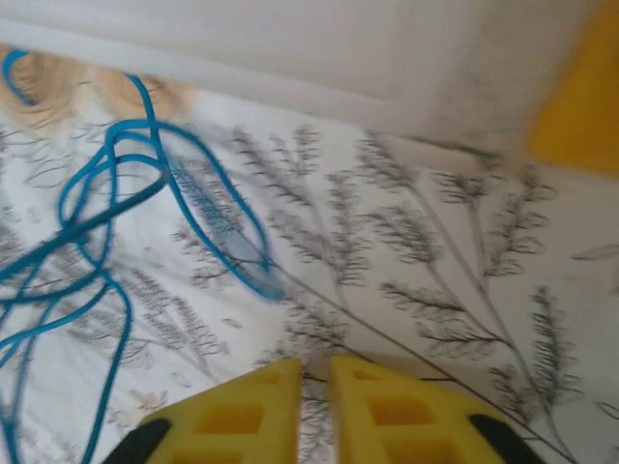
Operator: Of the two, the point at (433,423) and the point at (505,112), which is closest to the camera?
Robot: point at (505,112)
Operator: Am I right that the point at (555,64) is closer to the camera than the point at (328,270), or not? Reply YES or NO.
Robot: YES
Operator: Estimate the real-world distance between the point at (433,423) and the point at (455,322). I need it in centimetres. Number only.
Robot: 2.4
